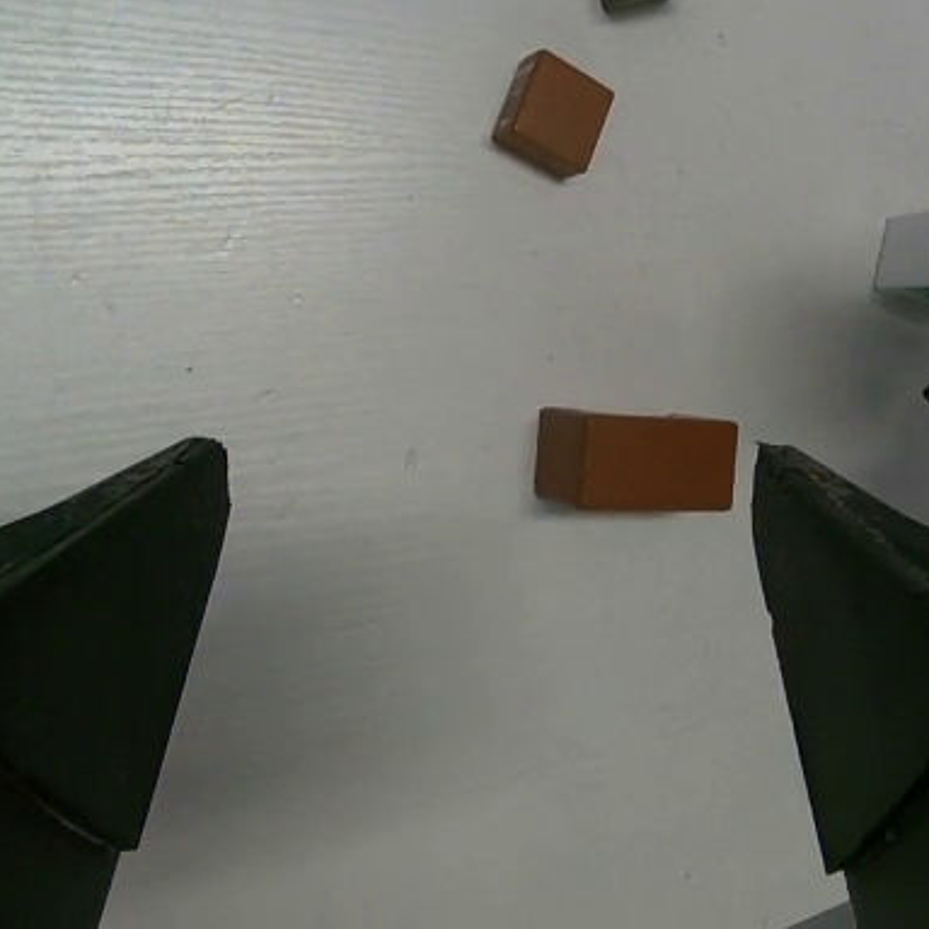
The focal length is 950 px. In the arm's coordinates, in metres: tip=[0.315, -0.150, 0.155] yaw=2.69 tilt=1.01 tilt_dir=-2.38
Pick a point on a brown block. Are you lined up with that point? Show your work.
Brown block: pixel (598, 458)
Where the gripper would land, going straight down: (266, 429)
Error right in the picture ≈ 0.092 m
Error up in the picture ≈ -0.010 m
Picture right, in the arm's axes = (cos(yaw), sin(yaw)) = (cos(2.69), sin(2.69)) = (-0.900, 0.436)
Picture up, in the arm's axes = (-sin(yaw), cos(yaw)) = (-0.436, -0.900)
Move = error right · picture right + error up · picture up = 0.092 · (-0.900, 0.436) + (-0.010) · (-0.436, -0.900) = (-0.078, 0.049) m
New position = tip + move = (0.315, -0.150) + (-0.078, 0.049) = (0.237, -0.101) m
Distance to move = √((-0.078)² + 0.049²) = 0.092 m
Lined up (within 0.02 m)? 0.092 ≥ 0.02, so no
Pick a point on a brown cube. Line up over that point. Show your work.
Brown cube: pixel (550, 124)
Where the gripper would land, going straight down: (266, 429)
Error right in the picture ≈ 0.082 m
Error up in the picture ≈ 0.095 m
Picture right, in the arm's axes = (cos(yaw), sin(yaw)) = (cos(2.69), sin(2.69)) = (-0.900, 0.436)
Picture up, in the arm's axes = (-sin(yaw), cos(yaw)) = (-0.436, -0.900)
Move = error right · picture right + error up · picture up = 0.082 · (-0.900, 0.436) + 0.095 · (-0.436, -0.900) = (-0.115, -0.050) m
New position = tip + move = (0.315, -0.150) + (-0.115, -0.050) = (0.200, -0.200) m
Distance to move = √((-0.115)² + (-0.050)²) = 0.125 m
Lined up to begin with (within 0.02 m)? 0.125 ≥ 0.02, so no
